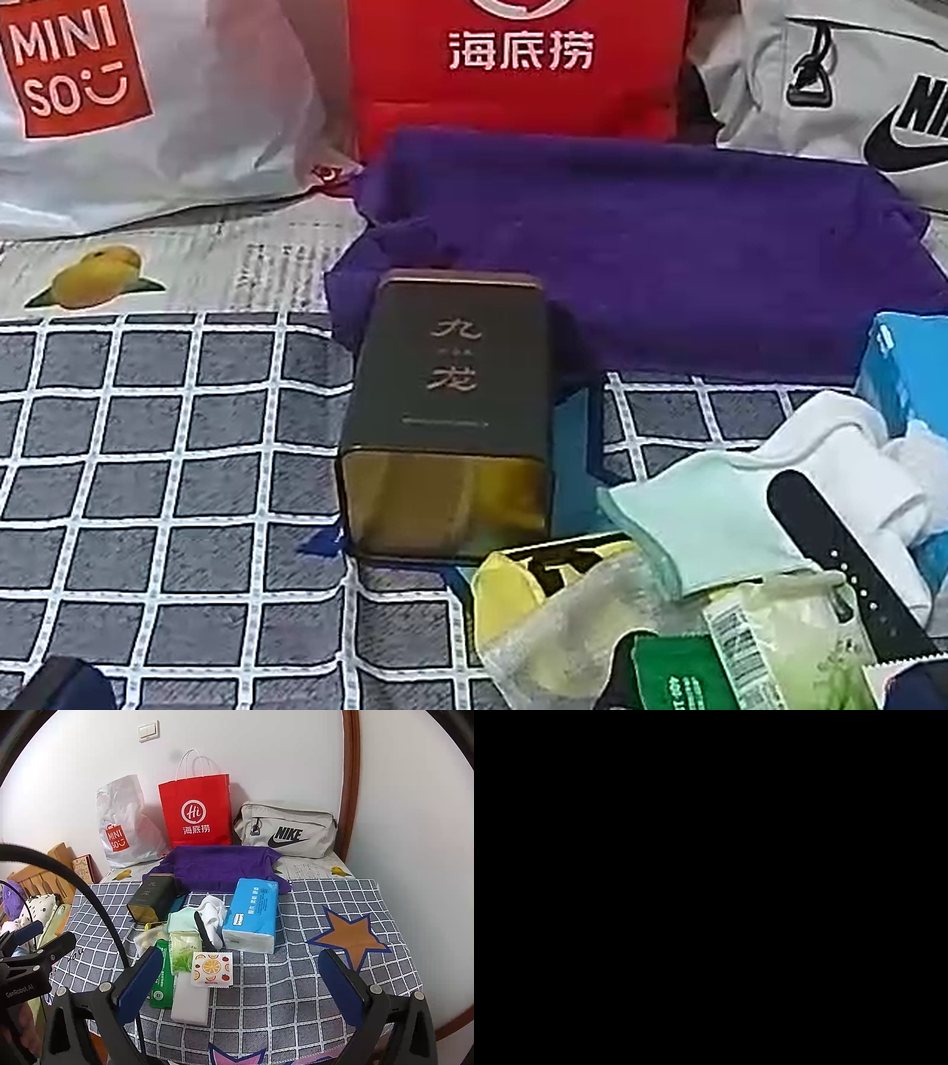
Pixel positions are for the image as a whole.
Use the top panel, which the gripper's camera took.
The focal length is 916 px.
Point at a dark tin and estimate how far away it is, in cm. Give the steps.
Location: (450, 416)
Opposite edges: (343, 425), (552, 425)
Apparent size = 552 − 343 = 209 px
Actual size ≈ 7.6 cm
Distance from the camera = focal length × actual size / apparent size = 916 × 7.6 / 209 = 33.3 cm
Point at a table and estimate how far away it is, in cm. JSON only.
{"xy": [42, 505], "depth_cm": 36.9}
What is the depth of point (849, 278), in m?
0.526
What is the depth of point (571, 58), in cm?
57.7
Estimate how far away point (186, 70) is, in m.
0.476
